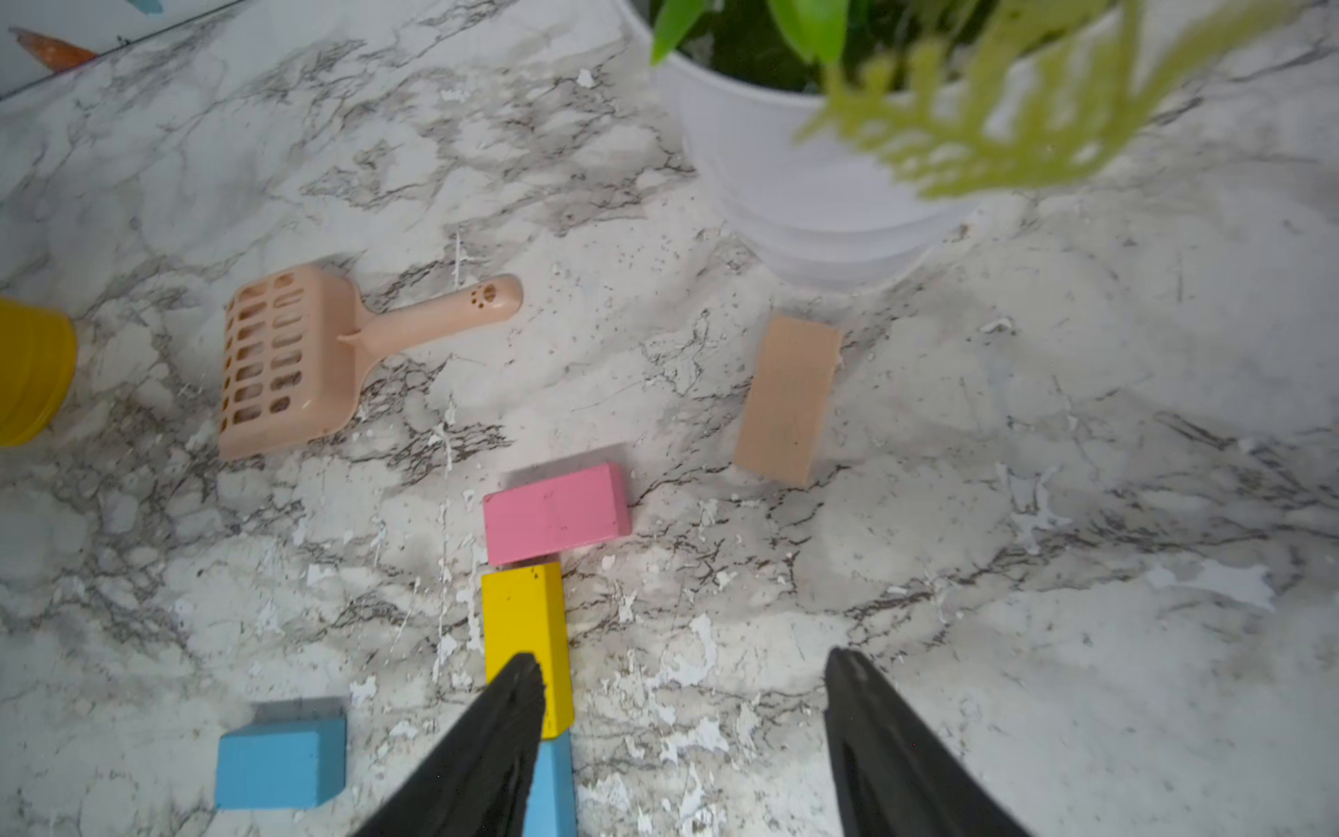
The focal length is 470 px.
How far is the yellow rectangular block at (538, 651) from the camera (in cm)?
18.9
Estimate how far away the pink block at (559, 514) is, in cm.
20.6
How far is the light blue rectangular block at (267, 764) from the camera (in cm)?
22.2
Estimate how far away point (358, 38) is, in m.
0.31
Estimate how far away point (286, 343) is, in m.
0.24
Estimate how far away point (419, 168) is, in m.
0.27
